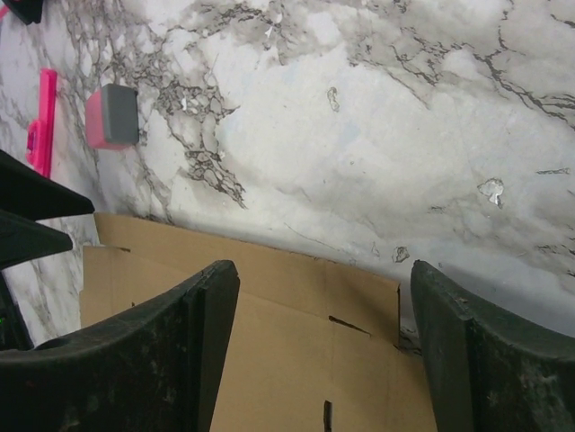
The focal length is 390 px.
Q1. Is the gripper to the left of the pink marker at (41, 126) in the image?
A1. no

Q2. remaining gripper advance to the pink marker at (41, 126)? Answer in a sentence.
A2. In the gripper's forward direction, the gap from the tips to the pink marker at (41, 126) measures 10.0 in.

